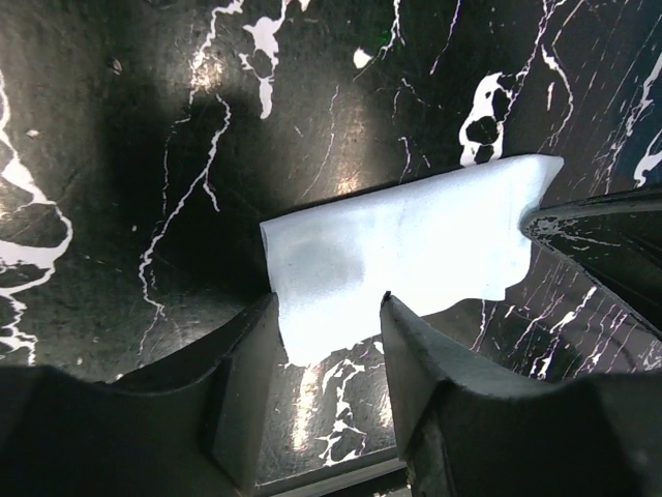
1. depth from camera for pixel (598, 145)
Somewhere near 19.4 cm.
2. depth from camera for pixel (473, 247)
Somewhere near 18.6 cm.
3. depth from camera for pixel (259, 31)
Somewhere near 11.0 cm.
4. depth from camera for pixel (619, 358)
Somewhere near 32.8 cm.
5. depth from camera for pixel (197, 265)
Somewhere near 13.3 cm.
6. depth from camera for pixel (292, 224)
Somewhere near 14.0 cm.
